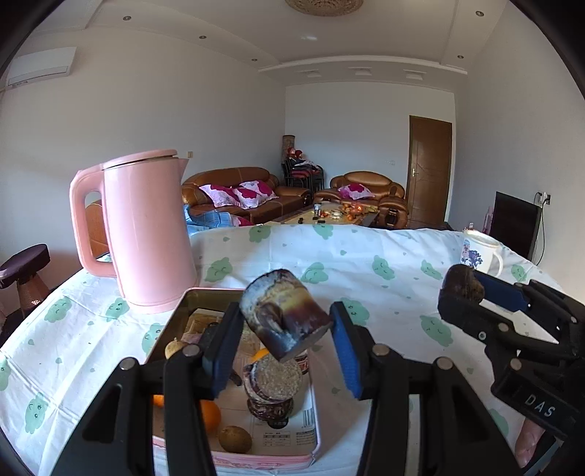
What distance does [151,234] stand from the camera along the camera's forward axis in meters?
0.263

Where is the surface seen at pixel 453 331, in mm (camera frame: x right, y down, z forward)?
(243, 117, 242)

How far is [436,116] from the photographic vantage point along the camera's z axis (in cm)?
295.5

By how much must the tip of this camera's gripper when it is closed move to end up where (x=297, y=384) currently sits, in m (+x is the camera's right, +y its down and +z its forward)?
(0.008, 0.061, 0.009)

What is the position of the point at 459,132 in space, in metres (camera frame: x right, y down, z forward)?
(3.163, -2.156, 2.739)

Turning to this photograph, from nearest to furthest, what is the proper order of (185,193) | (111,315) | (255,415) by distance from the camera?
(255,415) → (111,315) → (185,193)

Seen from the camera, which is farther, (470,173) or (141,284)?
(470,173)

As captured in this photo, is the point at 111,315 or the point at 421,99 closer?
the point at 111,315

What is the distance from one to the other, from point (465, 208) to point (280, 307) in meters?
3.991

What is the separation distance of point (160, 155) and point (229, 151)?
3332 mm

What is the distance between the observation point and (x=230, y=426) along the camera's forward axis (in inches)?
5.18

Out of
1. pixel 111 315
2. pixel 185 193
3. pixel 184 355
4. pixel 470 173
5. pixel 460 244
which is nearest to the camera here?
pixel 184 355

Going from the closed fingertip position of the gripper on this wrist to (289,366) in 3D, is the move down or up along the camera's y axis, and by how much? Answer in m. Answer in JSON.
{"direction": "down", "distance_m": 0.048}

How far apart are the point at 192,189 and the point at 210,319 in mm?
2431

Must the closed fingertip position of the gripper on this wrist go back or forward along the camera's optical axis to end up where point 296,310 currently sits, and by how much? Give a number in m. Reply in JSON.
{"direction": "back", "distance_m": 0.034}

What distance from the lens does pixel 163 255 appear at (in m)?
0.282

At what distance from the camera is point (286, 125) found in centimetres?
434.5

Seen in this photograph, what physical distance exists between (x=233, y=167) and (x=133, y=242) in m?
3.397

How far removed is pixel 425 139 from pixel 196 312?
4.610 metres

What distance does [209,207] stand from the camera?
7.308 ft

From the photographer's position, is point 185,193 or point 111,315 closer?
point 111,315

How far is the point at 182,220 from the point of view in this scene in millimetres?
311

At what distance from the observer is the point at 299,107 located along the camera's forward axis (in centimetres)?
407.2

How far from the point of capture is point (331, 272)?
0.408 m

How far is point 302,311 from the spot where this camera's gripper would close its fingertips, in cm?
3.5

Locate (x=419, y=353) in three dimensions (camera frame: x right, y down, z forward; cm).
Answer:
(16.4, 12.6, 21.9)

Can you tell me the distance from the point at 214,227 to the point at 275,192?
223.3cm
